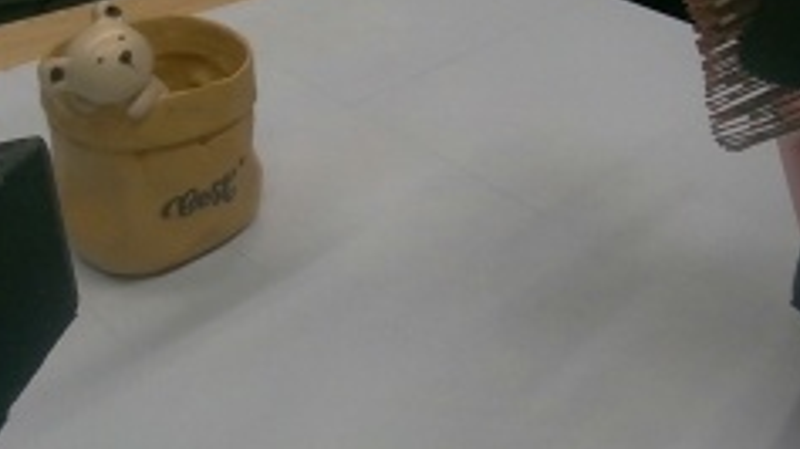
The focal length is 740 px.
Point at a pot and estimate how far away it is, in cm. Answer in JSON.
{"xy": [153, 150], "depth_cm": 25.8}
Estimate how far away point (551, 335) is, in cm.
28.7
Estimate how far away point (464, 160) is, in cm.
37.8
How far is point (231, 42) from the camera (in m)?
0.294
